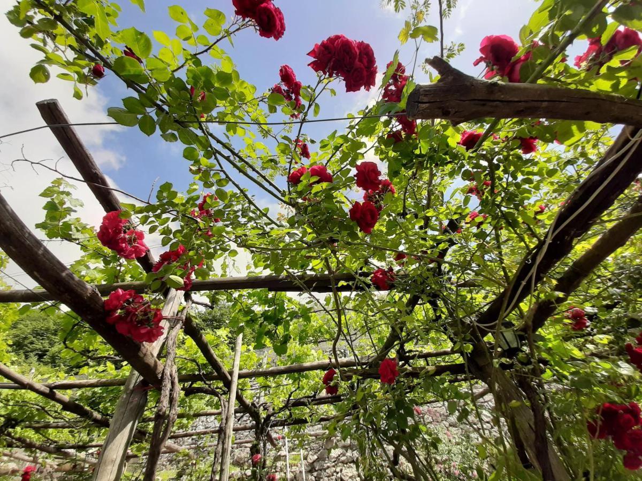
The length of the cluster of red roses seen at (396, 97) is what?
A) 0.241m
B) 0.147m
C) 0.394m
A
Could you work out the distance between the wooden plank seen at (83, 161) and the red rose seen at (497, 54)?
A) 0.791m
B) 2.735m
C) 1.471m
C
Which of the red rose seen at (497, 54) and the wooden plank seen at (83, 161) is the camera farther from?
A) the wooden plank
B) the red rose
A
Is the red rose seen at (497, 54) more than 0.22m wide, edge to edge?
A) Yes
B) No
B
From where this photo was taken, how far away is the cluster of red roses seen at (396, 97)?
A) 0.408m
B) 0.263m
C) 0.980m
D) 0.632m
C
